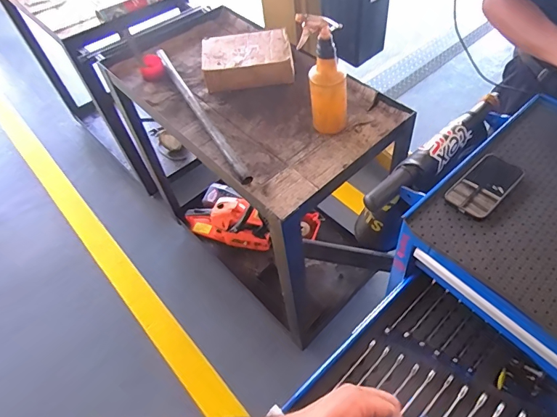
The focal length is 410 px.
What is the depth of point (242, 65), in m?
1.121
